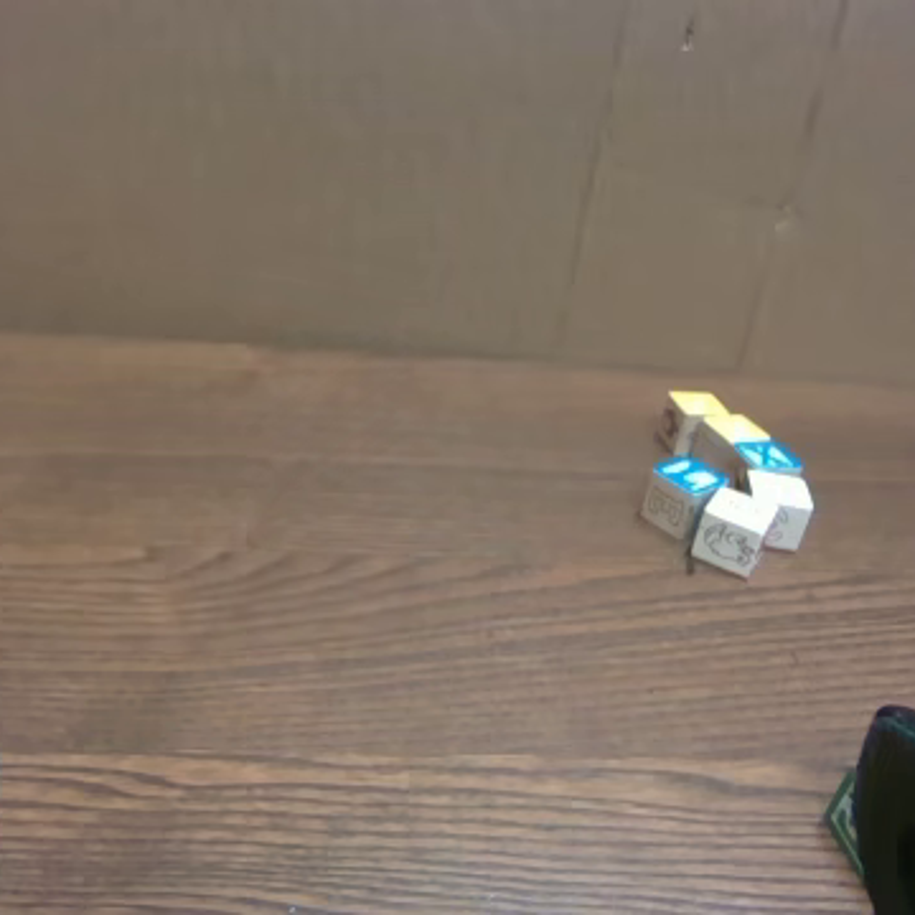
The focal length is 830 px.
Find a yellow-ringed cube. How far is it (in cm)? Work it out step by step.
Position in the image: (695, 405)
Opposite edges: (661, 442), (707, 391)
Apparent span = sqrt((707 - 661)^2 + (442 - 391)^2) = 69 px
Actual span: about 4.3 cm
Depth = focal length * actual span / apparent span = 830 * 4.3 / 69 = 51.7 cm
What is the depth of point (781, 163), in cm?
57.3
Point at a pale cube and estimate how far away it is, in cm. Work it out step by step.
Position in the image: (740, 517)
Opposite edges: (719, 566), (746, 494)
Apparent span = sqrt((746 - 719)^2 + (566 - 494)^2) = 77 px
Actual span: about 3.8 cm
Depth = focal length * actual span / apparent span = 830 * 3.8 / 77 = 41.0 cm
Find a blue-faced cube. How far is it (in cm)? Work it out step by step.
Position in the image: (682, 484)
Opposite edges: (660, 528), (698, 462)
Apparent span = sqrt((698 - 660)^2 + (528 - 462)^2) = 76 px
Actual span: about 4.0 cm
Depth = focal length * actual span / apparent span = 830 * 4.0 / 76 = 43.7 cm
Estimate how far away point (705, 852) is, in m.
0.27
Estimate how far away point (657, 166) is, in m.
0.57
